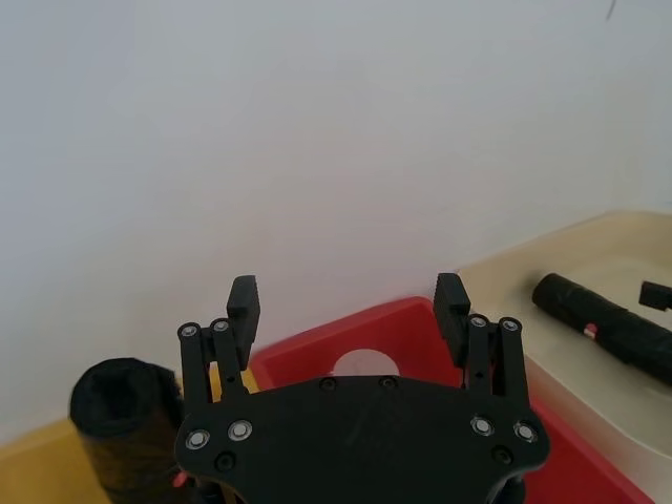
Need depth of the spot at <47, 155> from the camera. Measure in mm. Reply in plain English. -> The spot at <47, 155> lies at roughly 210mm from the camera.
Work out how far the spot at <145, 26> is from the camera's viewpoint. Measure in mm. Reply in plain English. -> The spot at <145, 26> has a depth from the camera of 207mm.
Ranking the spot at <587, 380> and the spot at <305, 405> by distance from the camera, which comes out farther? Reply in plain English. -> Looking at the spot at <587, 380> and the spot at <305, 405>, the one further back is the spot at <587, 380>.
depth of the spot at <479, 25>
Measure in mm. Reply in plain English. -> The distance between the lens and the spot at <479, 25> is 296mm.
